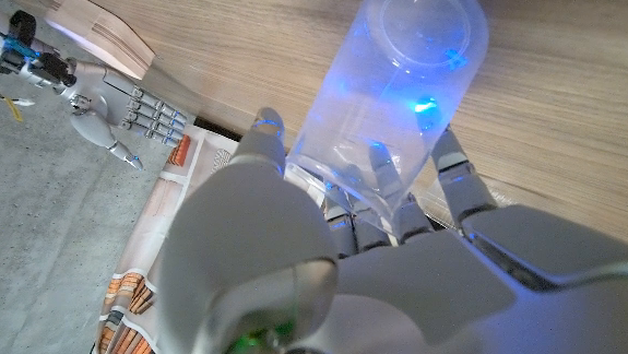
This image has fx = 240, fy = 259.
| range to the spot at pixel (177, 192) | 89.9 centimetres. |
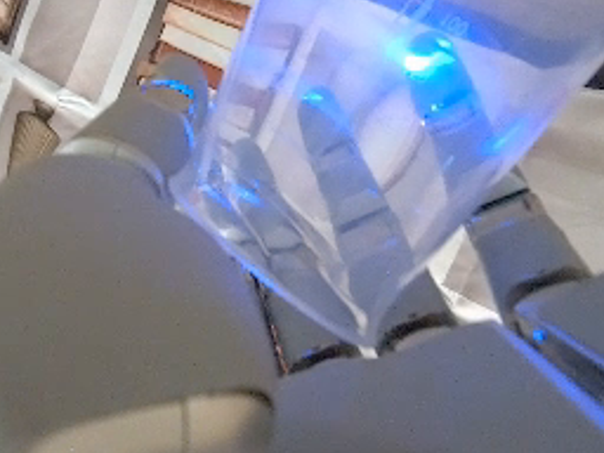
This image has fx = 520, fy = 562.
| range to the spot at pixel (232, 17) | 49.9 centimetres. |
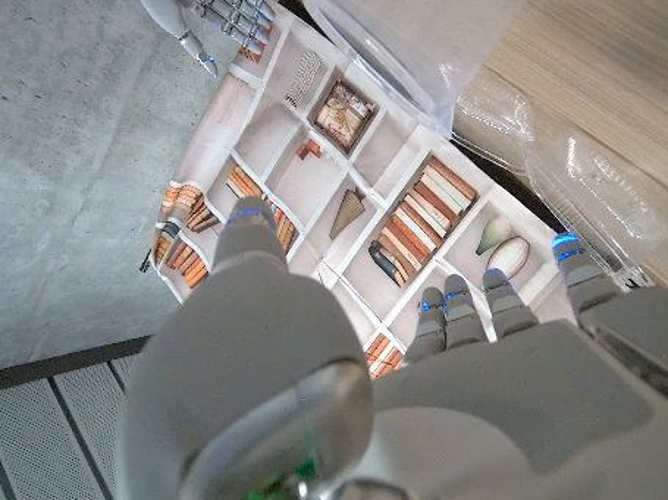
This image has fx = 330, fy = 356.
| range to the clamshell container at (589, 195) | 33.2 centimetres. |
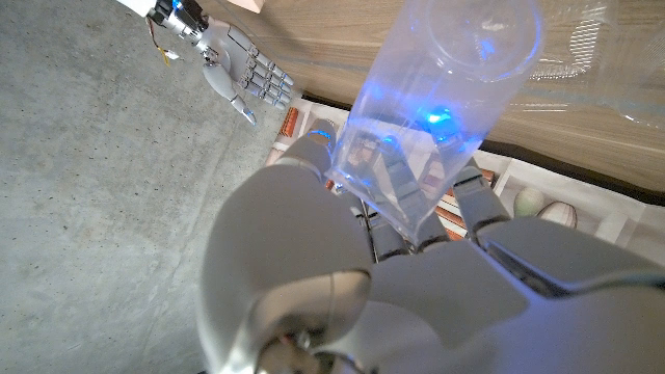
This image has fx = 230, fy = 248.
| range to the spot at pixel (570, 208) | 44.9 centimetres. |
